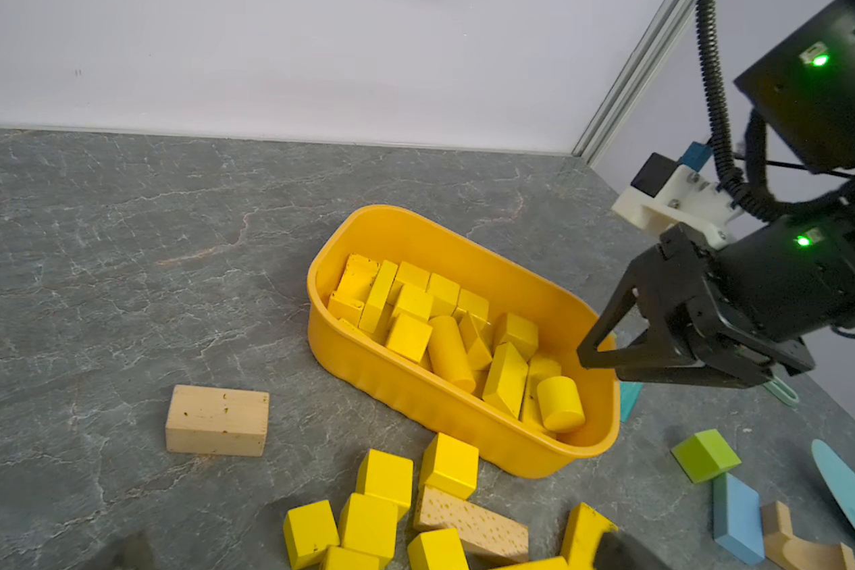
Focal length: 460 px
**If this picture were rotated 180 degrees, would the light blue block located at column 737, row 516 end up to the left or right of the plain tan wooden block located at column 471, row 528?**
left

**Suppose a detector swapped the horizontal pixel positions of the light blue block located at column 737, row 516 and the plain tan wooden block located at column 471, row 528, with x growing rightward. Would the x-value it gives the plain tan wooden block located at column 471, row 528 be too small or too large?**
too large

